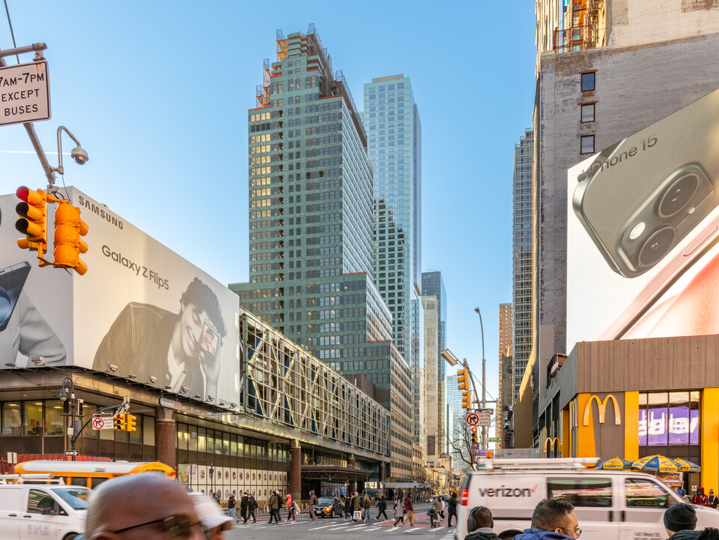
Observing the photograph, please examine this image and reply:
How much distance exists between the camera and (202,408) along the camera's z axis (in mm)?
48442

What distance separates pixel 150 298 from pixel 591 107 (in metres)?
40.1

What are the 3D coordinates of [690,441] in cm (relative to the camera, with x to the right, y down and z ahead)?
(1656, 858, 3398)

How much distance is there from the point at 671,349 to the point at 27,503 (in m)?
30.3

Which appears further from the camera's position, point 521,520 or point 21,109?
point 521,520

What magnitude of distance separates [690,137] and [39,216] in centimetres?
4235

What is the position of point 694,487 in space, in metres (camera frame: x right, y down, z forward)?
(16.70, 10.81, 33.79)

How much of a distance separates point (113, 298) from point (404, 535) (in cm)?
2266

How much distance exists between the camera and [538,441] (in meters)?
69.7

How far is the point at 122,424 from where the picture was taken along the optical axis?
28729 mm

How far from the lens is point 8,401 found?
3914cm

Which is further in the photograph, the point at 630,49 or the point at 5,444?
the point at 630,49

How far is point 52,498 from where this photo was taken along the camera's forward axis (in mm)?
16008

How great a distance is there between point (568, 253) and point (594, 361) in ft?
57.4

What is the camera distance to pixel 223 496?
5293 cm

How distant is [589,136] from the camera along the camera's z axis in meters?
58.5

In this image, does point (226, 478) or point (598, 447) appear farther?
point (226, 478)

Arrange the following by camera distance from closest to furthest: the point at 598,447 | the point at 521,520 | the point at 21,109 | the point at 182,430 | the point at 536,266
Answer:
the point at 21,109
the point at 521,520
the point at 598,447
the point at 182,430
the point at 536,266

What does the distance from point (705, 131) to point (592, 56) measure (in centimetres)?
1881

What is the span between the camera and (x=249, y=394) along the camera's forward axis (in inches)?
2196

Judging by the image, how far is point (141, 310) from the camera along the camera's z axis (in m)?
42.4

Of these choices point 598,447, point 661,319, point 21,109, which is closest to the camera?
point 21,109

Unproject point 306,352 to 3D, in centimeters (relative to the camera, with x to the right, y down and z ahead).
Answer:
(-573, 888, 7245)
